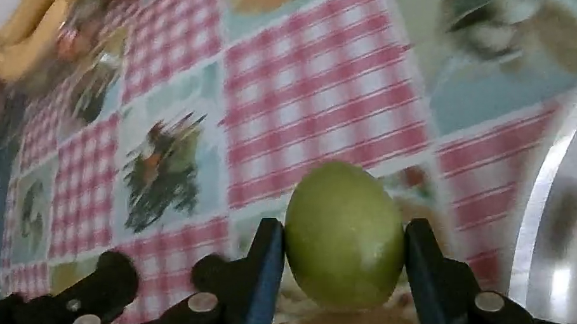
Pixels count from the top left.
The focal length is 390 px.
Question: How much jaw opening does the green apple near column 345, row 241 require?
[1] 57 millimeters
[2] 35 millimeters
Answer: [2]

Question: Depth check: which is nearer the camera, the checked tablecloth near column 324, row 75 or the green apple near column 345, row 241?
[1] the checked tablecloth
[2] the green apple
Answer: [2]

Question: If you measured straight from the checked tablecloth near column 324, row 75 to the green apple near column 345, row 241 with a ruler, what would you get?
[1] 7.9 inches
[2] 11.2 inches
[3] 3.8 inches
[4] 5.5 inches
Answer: [4]

